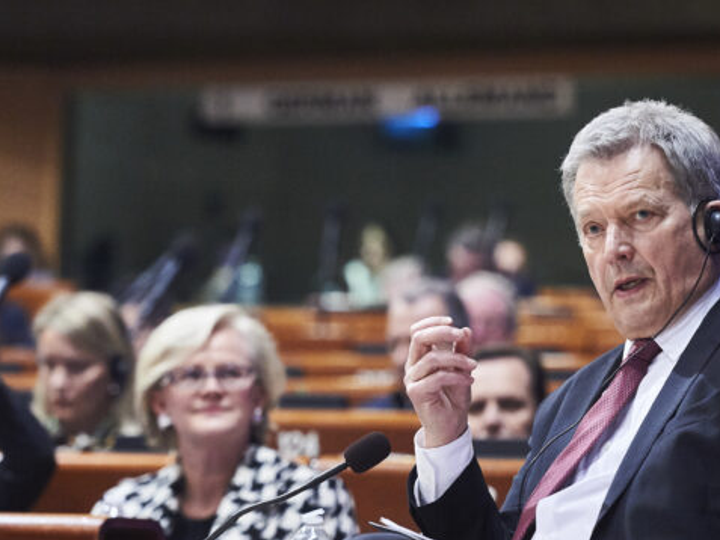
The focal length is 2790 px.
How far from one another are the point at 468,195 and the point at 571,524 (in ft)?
73.0

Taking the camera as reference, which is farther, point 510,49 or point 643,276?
point 510,49

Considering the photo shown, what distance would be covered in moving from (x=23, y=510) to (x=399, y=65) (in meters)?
15.4

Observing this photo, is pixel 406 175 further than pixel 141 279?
Yes

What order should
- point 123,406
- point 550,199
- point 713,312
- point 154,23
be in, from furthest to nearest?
point 550,199
point 154,23
point 123,406
point 713,312

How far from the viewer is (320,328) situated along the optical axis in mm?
15485

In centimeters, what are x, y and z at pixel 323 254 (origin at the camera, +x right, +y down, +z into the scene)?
(-32, -14, 2488)

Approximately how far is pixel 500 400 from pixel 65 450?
112 cm

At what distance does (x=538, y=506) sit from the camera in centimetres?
392

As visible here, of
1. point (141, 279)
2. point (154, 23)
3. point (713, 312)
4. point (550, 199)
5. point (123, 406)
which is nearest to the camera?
point (713, 312)

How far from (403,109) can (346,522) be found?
16668mm

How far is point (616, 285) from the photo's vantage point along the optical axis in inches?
158

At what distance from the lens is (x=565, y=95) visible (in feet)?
71.3

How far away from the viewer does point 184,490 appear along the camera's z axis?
580cm

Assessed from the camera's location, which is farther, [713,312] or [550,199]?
[550,199]

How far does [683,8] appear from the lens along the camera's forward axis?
19448mm

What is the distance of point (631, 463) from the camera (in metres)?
3.67

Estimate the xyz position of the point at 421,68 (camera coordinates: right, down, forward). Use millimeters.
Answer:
(469, -1528, 21195)

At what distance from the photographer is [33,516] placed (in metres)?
4.58

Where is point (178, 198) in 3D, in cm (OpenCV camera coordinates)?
(-169, -67, 2612)

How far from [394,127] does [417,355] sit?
2216 cm

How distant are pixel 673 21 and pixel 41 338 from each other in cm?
1236

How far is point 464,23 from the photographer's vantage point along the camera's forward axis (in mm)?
19564
